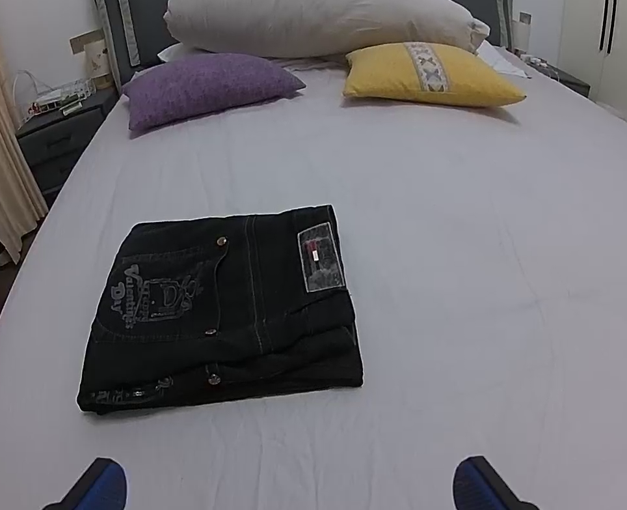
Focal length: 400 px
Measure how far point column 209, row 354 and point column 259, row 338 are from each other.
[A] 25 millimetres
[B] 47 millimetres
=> [B] 47 millimetres
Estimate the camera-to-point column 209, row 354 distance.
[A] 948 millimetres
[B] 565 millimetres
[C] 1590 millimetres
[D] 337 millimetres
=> [D] 337 millimetres
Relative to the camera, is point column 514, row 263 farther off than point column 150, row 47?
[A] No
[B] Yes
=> [A] No
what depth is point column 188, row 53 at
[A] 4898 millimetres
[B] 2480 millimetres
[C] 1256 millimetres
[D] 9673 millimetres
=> [C] 1256 millimetres
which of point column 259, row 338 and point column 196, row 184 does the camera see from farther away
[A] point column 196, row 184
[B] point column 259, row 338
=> [A] point column 196, row 184
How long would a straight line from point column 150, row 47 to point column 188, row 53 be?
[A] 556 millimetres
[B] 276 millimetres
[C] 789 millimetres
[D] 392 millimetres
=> [D] 392 millimetres
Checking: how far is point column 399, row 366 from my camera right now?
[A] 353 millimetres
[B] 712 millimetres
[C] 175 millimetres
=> [A] 353 millimetres
